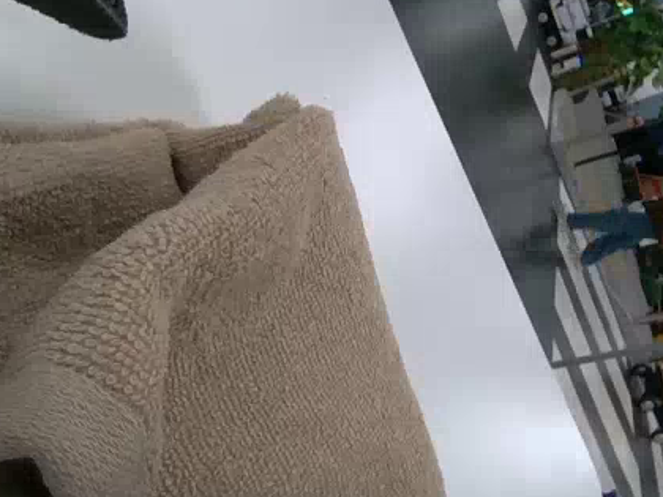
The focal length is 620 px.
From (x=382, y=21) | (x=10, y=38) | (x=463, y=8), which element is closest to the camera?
(x=10, y=38)

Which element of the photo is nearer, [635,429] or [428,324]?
[428,324]

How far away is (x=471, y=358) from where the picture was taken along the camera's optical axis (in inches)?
20.27

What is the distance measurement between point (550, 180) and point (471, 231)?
577.8 centimetres

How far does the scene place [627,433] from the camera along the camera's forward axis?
5.881m

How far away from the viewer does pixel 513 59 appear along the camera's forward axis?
19.887 feet

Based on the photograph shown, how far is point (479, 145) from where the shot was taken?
407.5 centimetres

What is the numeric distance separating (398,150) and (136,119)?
266 millimetres

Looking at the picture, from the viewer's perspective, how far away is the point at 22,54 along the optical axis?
224mm

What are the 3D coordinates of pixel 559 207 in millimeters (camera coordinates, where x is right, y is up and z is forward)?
(2254, 404, 5979)

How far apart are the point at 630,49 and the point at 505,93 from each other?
417.3 cm

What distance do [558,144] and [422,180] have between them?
6.772 metres

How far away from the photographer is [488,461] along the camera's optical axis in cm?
49.2

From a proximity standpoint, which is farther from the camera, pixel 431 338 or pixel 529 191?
pixel 529 191

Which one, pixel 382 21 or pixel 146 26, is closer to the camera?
pixel 146 26

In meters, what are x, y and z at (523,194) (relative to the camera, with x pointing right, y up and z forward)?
(1.525, 0.426, 4.826)

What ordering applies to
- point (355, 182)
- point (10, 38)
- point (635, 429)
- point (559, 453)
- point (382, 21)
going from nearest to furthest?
point (10, 38) → point (355, 182) → point (382, 21) → point (559, 453) → point (635, 429)

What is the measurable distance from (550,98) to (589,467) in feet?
24.588

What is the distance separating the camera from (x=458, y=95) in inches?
156.85

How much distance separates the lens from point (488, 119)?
4523 mm

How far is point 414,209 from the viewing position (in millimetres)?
493

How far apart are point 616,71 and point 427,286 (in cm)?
901.7

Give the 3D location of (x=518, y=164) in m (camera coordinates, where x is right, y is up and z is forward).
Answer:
(1.531, 0.684, 4.950)
